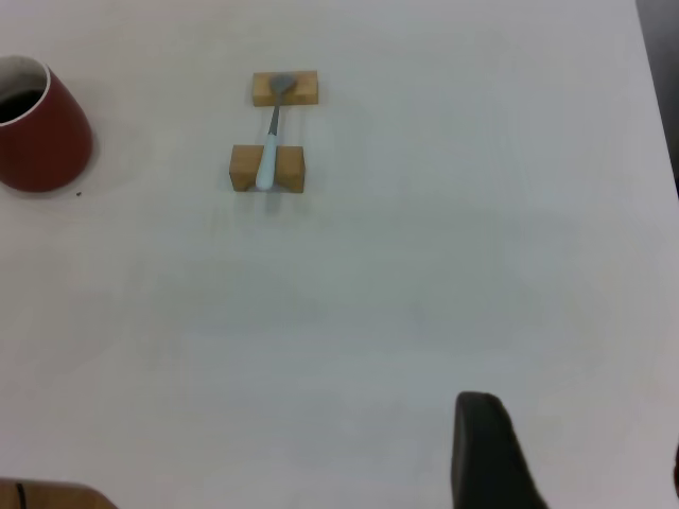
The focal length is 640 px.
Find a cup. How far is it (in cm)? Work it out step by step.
Location: (46, 143)
Edges: (46, 66), (46, 191)
Span in the image = 191 - 66 = 125 px
True span ≈ 10.8 cm
Depth = focal length * true span / span in the image = 640 * 10.8 / 125 = 55.3 cm
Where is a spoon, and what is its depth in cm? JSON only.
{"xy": [271, 148], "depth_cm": 54.8}
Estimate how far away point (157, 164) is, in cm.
59.3
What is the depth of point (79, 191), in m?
0.581
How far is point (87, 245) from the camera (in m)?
0.552
